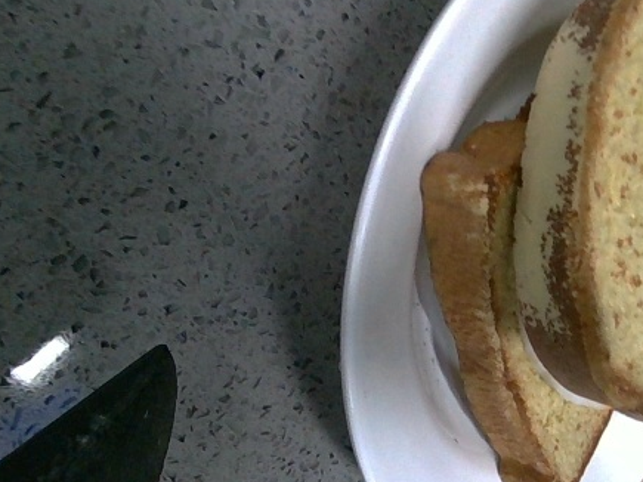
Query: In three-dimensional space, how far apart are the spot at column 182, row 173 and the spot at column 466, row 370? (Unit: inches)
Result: They're about 3.5in apart.
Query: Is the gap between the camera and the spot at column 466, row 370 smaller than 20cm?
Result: yes
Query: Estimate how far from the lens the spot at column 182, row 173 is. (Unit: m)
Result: About 0.123m.
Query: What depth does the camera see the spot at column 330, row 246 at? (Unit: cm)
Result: About 14.7cm.
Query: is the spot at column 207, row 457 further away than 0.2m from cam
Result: no
